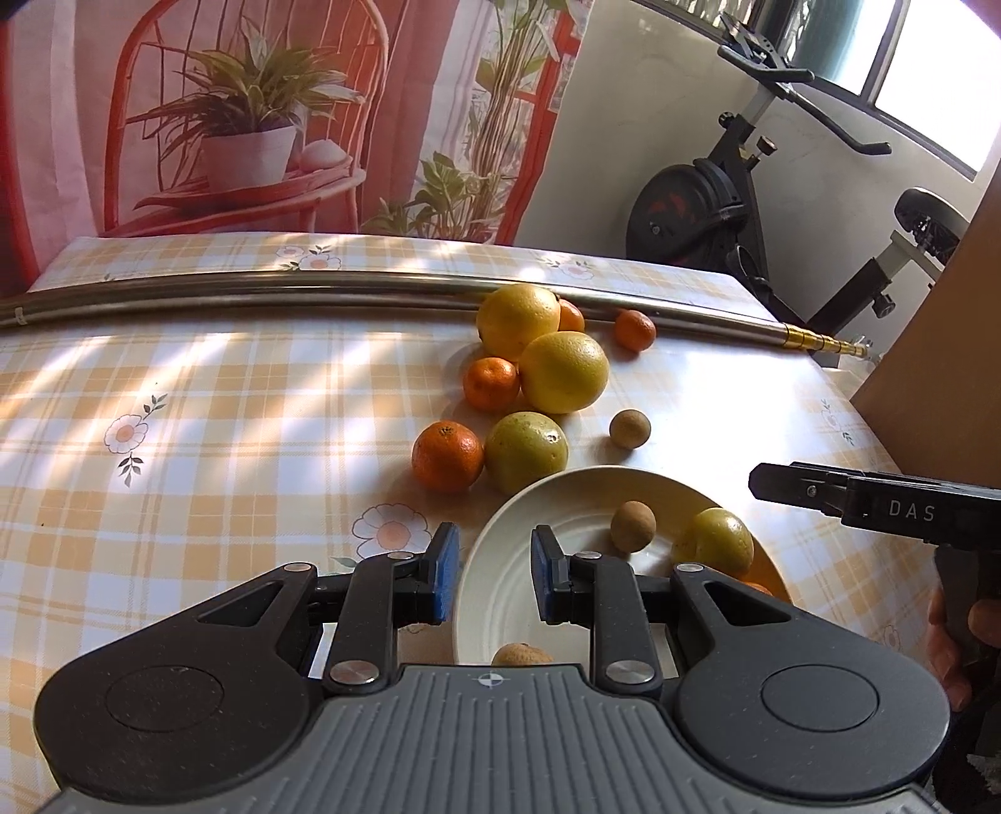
Query: From the camera's view, is it untrue that the tangerine located at <448, 464> is not to the left of the yellow-green fruit located at <720, 542>? Answer in JSON.
Result: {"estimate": "yes"}
Query: Shifting my gaze from the green fruit located at <526, 451> to the yellow-green fruit located at <720, 542> in this shot, do my eyes move right or left? Answer in JSON.
Result: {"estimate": "right"}
